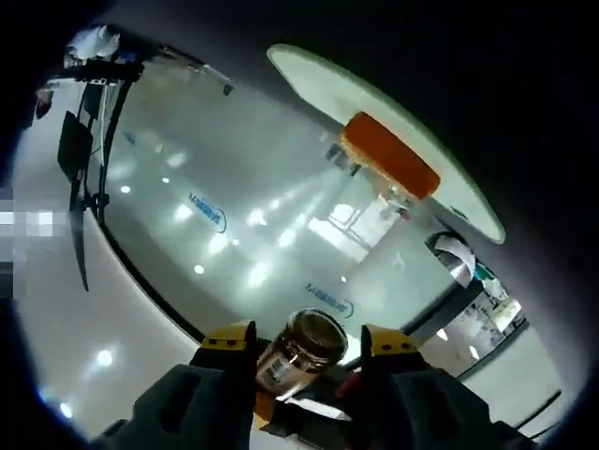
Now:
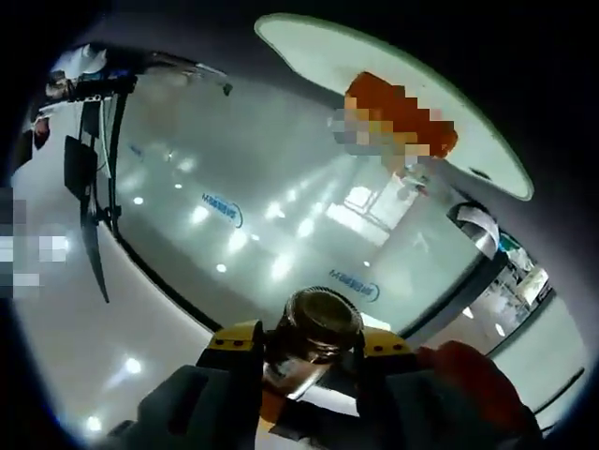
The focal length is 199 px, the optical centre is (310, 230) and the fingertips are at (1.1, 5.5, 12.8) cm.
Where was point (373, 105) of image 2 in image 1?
[368, 144]
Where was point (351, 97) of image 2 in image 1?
[348, 133]
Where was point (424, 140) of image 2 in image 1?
[411, 183]
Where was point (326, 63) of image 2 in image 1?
[328, 96]
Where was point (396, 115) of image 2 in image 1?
[388, 156]
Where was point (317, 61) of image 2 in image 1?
[320, 93]
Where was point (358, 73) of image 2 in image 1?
[357, 112]
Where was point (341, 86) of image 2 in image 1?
[339, 116]
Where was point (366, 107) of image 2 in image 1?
[361, 144]
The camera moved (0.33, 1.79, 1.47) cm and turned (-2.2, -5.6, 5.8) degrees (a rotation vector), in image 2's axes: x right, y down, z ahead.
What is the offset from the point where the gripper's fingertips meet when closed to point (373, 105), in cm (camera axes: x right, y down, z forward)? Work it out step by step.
Same point in image 1: (368, 144)
Lens distortion: too large to triangulate
Depth by eye ~ 13.5 cm
Right of the camera ~ 5.3 cm
Down from the camera ~ -10.4 cm
Offset = (right, down, depth) - fingertips = (5.3, -10.4, 13.5) - (1.1, 5.5, 12.8) = (4.2, -15.9, 0.7) cm
Between the fingers? no
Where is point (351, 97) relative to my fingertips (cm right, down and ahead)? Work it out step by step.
Same point in image 1: (348, 133)
Lens distortion: too large to triangulate
Depth by eye ~ 13.5 cm
Right of the camera ~ 3.4 cm
Down from the camera ~ -11.0 cm
Offset = (right, down, depth) - fingertips = (3.4, -11.0, 13.5) - (1.1, 5.5, 12.8) = (2.3, -16.5, 0.7) cm
Between the fingers? no
